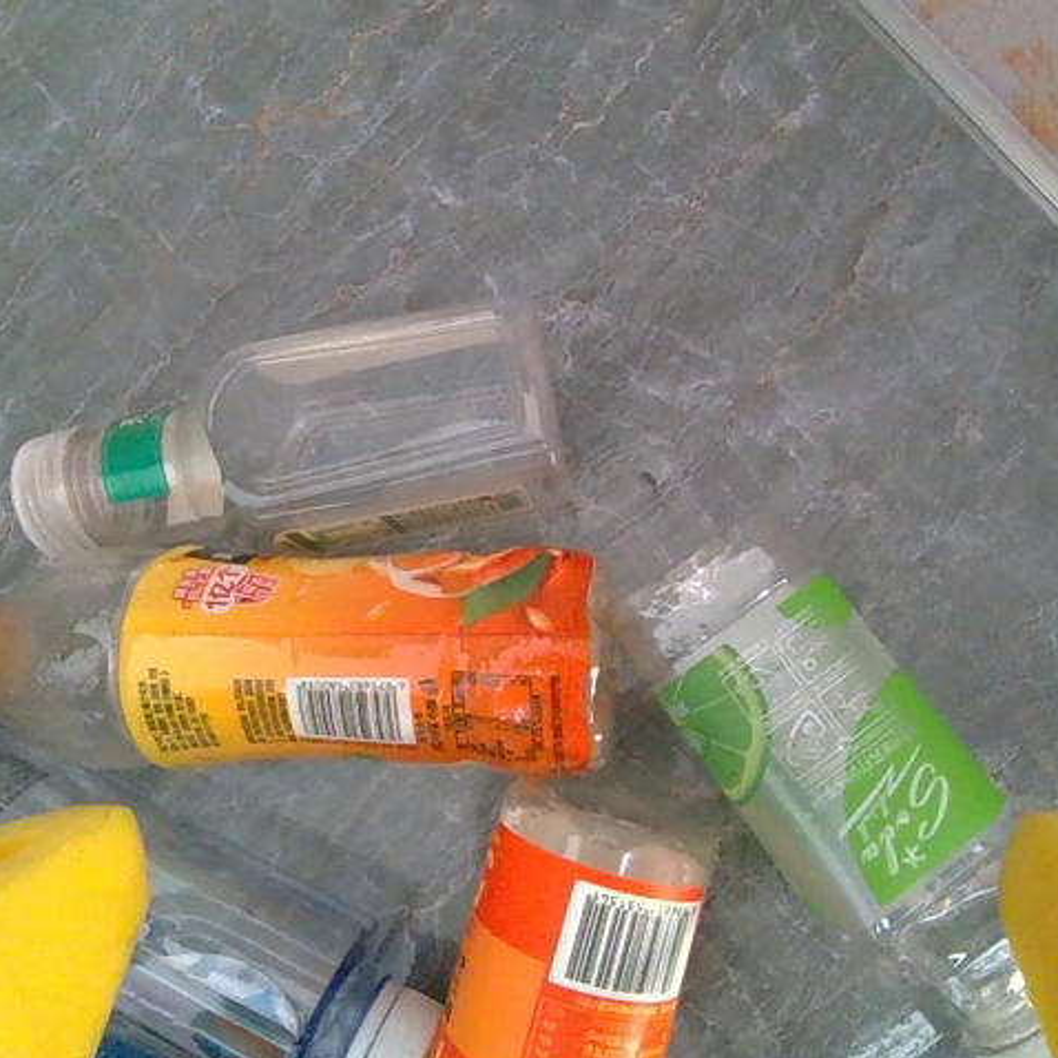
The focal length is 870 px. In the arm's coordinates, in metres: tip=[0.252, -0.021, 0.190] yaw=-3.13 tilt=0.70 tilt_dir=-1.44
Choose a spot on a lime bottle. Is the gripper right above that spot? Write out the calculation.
Lime bottle: at (828, 764)
Where the gripper would land: (632, 773)
Error right in the picture ~ 0.049 m
Error up in the picture ~ 0.004 m
Picture right, in the arm's axes = (cos(yaw), sin(yaw)) = (cos(-3.13), sin(-3.13)) = (-1.000, -0.012)
Picture up, in the arm's axes = (-sin(yaw), cos(yaw)) = (0.012, -1.000)
Move = error right * picture right + error up * picture up = 0.049 * (-1.000, -0.012) + 0.004 * (0.012, -1.000) = (-0.049, -0.005) m
Target = tip + move = (0.252, -0.021) + (-0.049, -0.005) = (0.203, -0.026) m
Distance to move = sqrt((-0.049)**2 + (-0.005)**2) = 0.049 m
Lined up (within 0.02 m)? 0.049 >= 0.02, so no
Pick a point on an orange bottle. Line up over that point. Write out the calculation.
Orange bottle: at (341, 665)
Where the gripper would land: (632, 773)
Error right in the picture ~ -0.071 m
Error up in the picture ~ 0.030 m
Picture right, in the arm's axes = (cos(yaw), sin(yaw)) = (cos(-3.13), sin(-3.13)) = (-1.000, -0.012)
Picture up, in the arm's axes = (-sin(yaw), cos(yaw)) = (0.012, -1.000)
Move = error right * picture right + error up * picture up = -0.071 * (-1.000, -0.012) + 0.030 * (0.012, -1.000) = (0.071, -0.029) m
Target = tip + move = (0.252, -0.021) + (0.071, -0.029) = (0.323, -0.050) m
Distance to move = sqrt(0.071**2 + (-0.029)**2) = 0.077 m
Lined up before the move (within 0.02 m)? 0.077 >= 0.02, so no
